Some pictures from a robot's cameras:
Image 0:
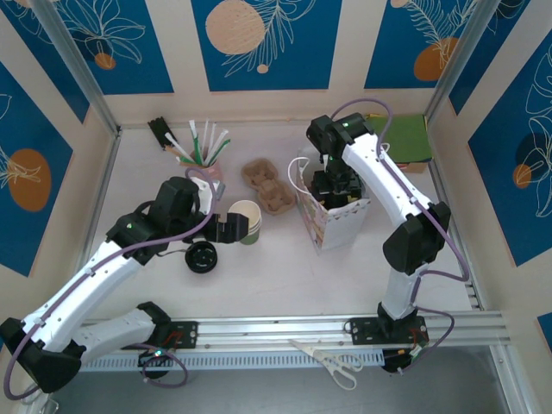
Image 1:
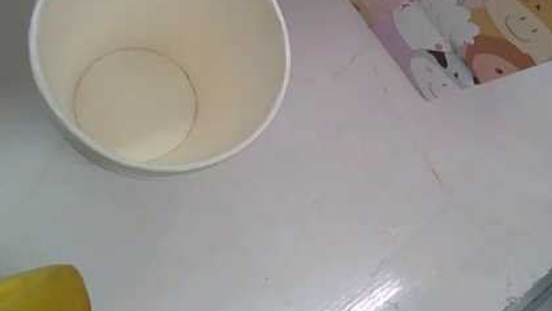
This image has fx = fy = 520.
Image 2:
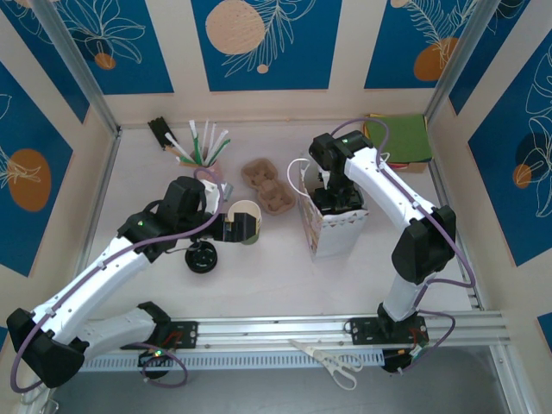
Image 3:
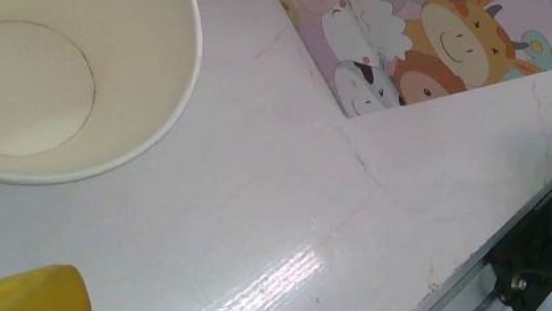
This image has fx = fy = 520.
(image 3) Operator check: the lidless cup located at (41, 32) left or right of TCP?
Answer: left
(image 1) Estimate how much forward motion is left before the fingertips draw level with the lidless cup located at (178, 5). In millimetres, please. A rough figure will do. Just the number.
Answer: 157
